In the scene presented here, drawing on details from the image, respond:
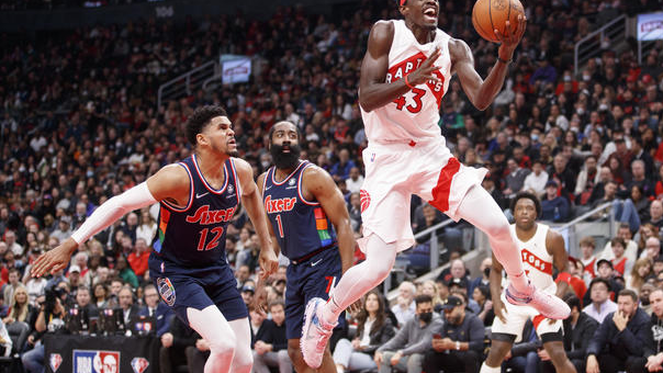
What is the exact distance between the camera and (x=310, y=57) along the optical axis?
2370cm

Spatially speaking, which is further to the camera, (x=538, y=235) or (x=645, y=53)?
(x=645, y=53)

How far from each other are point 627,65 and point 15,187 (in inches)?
600

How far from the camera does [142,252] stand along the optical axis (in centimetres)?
1585

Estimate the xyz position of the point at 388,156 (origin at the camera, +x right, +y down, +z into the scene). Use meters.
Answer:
(0.36, -0.19, 5.58)

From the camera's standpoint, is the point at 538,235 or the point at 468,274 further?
the point at 468,274

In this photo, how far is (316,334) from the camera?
6068mm

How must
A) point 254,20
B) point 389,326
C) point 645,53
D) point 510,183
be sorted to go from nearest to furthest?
point 389,326 < point 510,183 < point 645,53 < point 254,20

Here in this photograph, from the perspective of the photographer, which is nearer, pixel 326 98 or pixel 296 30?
pixel 326 98

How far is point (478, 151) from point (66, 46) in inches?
740

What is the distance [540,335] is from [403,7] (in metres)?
3.74

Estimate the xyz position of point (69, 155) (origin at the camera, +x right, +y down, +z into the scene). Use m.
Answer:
(-6.96, -0.83, 23.30)

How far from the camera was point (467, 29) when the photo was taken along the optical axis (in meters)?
20.6

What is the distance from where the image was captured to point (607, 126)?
14.6m

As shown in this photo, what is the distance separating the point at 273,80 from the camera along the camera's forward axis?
2342 cm

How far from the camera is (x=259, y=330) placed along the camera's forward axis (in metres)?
10.8

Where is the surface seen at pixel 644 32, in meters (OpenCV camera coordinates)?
(6.49, -3.19, 18.12)

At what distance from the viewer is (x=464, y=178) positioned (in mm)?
5435

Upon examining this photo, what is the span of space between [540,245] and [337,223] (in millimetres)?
2084

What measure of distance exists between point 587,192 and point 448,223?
214cm

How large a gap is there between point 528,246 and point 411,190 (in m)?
2.92

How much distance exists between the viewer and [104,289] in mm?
13487

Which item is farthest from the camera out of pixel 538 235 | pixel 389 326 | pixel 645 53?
pixel 645 53
